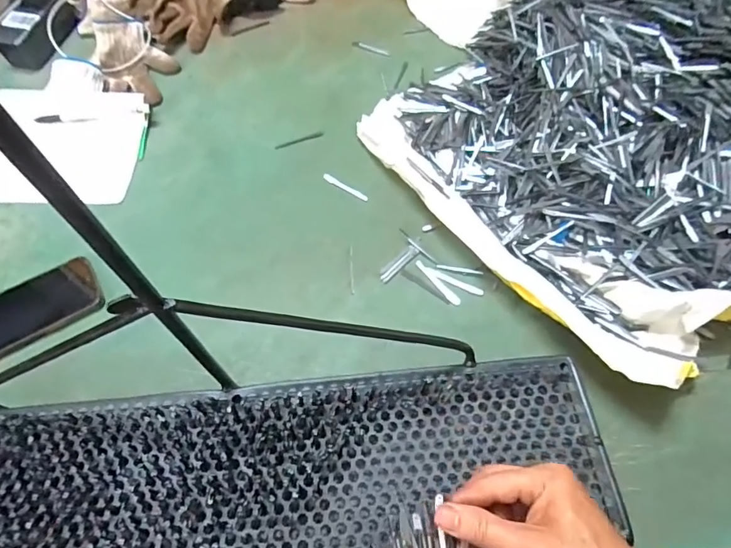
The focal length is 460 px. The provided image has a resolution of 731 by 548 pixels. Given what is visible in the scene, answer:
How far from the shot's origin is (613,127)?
0.58 metres

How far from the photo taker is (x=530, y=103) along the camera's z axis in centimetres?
59.4

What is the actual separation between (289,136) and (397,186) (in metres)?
0.19

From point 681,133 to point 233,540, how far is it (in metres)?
0.64

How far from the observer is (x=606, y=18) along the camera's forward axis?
61.3cm

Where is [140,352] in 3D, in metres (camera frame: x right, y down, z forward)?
(-0.236, 0.083, 0.485)

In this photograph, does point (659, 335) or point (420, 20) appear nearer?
point (659, 335)

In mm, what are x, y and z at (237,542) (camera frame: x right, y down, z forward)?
(-96, 200, 345)

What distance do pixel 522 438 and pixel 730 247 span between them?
32.6 centimetres

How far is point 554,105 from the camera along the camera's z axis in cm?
58.1

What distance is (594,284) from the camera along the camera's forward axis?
49.0cm

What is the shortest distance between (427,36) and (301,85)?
8.80 inches

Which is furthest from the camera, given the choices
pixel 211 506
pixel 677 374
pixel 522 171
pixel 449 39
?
pixel 449 39

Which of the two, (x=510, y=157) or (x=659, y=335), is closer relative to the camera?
(x=659, y=335)

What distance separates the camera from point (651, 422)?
1.469 ft

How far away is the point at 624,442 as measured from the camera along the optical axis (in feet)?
1.45

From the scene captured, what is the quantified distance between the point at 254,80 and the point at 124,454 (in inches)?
22.28

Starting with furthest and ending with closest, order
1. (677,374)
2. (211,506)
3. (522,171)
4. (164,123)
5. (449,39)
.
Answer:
1. (449,39)
2. (164,123)
3. (522,171)
4. (677,374)
5. (211,506)

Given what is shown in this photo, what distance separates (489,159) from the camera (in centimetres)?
57.9

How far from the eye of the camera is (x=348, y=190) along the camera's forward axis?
0.59 metres

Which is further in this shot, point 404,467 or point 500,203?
point 500,203

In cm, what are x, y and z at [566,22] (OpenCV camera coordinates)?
(27.2, -34.0, 62.4)

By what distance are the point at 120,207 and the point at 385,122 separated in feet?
1.17
